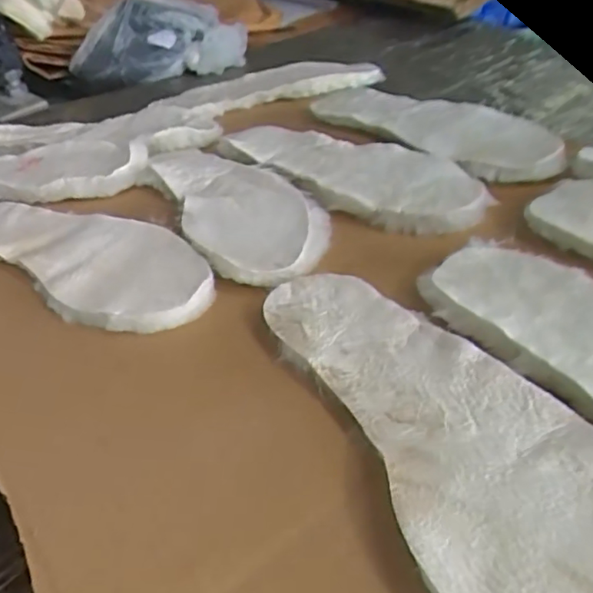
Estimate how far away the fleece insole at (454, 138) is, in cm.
56.0
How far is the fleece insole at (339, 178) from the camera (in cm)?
50.7
